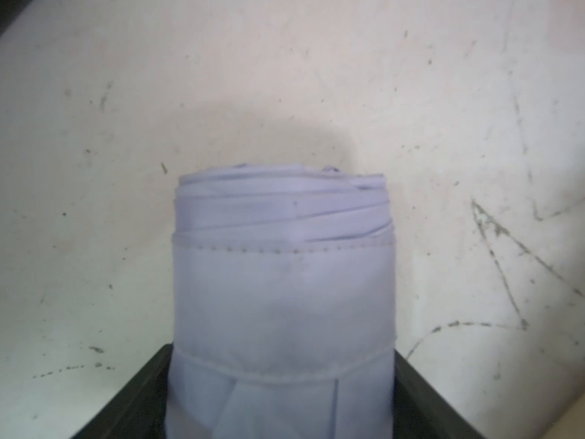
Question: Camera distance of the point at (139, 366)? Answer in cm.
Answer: 9.5

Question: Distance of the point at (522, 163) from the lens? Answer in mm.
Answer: 97

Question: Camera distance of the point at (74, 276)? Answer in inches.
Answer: 3.6

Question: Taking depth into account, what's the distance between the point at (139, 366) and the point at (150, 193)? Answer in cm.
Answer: 6.3

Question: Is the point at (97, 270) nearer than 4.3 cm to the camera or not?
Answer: No

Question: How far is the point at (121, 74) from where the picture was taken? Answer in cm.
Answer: 8.8

